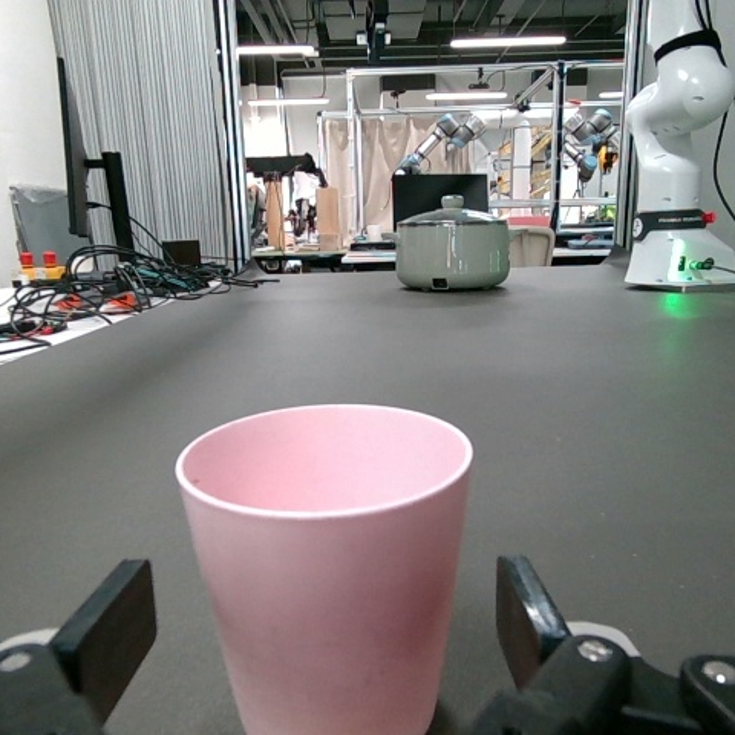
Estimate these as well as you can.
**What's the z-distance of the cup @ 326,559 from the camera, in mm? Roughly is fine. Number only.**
121

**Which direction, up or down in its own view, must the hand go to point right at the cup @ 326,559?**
up

